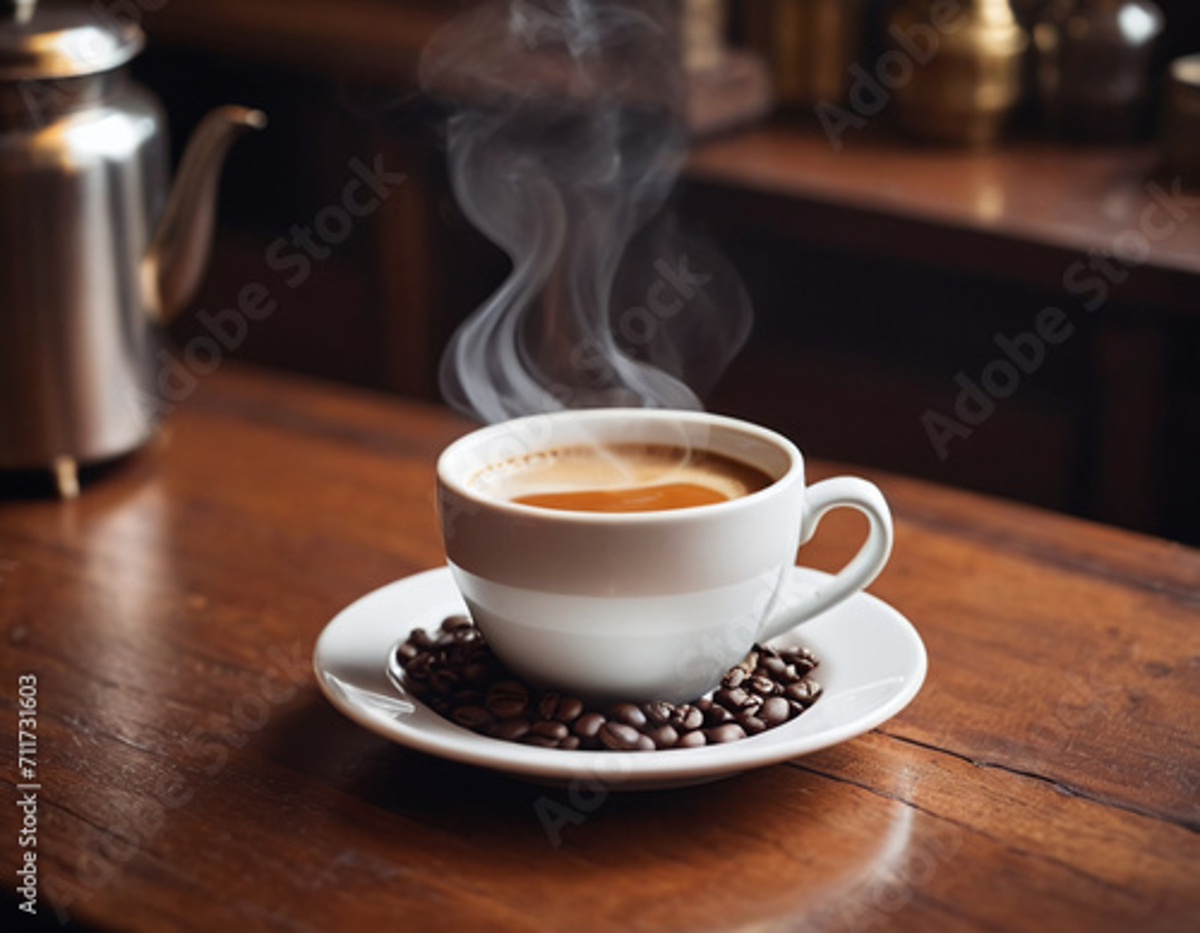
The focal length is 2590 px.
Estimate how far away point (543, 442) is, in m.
0.716
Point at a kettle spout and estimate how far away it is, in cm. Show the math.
Pixel: (190, 214)
Endpoints: (154, 315), (231, 106)
Span in the image = √((231 − 154)² + (315 − 106)²) = 223 px
Real span ≈ 8.0 cm
Depth = focal length × real span ÷ span in the image = 2590 × 8.0 ÷ 223 = 92.9 cm
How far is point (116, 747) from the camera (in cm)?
69.1
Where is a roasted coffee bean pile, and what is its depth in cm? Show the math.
Pixel: (579, 723)
Endpoints: (406, 684), (805, 708)
Span in the image = √((805 − 406)² + (708 − 684)²) = 400 px
Real span ≈ 10.2 cm
Depth = focal length × real span ÷ span in the image = 2590 × 10.2 ÷ 400 = 66.0 cm
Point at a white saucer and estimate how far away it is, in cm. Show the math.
Pixel: (836, 641)
Endpoints: (318, 679), (913, 694)
Span in the image = √((913 − 318)² + (694 − 679)²) = 595 px
Real span ≈ 15.4 cm
Depth = focal length × real span ÷ span in the image = 2590 × 15.4 ÷ 595 = 67.0 cm
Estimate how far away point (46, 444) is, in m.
0.885
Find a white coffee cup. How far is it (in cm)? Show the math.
Pixel: (639, 562)
Endpoints: (447, 557), (889, 552)
Span in the image = √((889 − 447)² + (557 − 552)²) = 442 px
Real span ≈ 11.2 cm
Depth = focal length × real span ÷ span in the image = 2590 × 11.2 ÷ 442 = 65.6 cm
